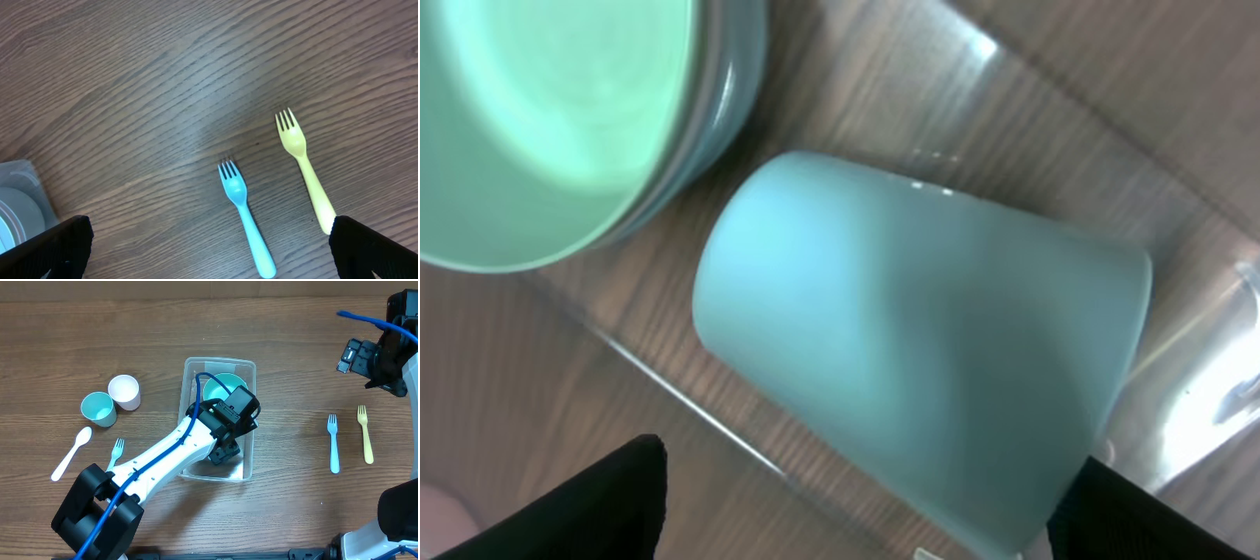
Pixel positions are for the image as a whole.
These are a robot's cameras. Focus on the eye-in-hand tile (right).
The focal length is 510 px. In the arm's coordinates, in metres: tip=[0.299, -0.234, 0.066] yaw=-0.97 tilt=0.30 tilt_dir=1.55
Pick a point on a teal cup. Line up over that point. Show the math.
Teal cup: pixel (921, 342)
Spot straight below the gripper: (858, 448)
Gap right in the picture ≈ 0.012 m
Gap up in the picture ≈ 0.022 m
Picture right, in the arm's axes = (cos(yaw), sin(yaw)) = (cos(-0.97), sin(-0.97)) = (0.565, -0.825)
Picture up, in the arm's axes = (-sin(yaw), cos(yaw)) = (0.825, 0.565)
Move = gap right * picture right + gap up * picture up = 0.012 * (0.565, -0.825) + 0.022 * (0.825, 0.565) = (0.025, 0.003) m
Target = tip + move = (0.299, -0.234) + (0.025, 0.003) = (0.324, -0.231) m
Length of the move = sqrt(0.025^2 + 0.003^2) = 0.025 m
Lined up to begin with (within 0.02 m)? 0.025 >= 0.02, so no
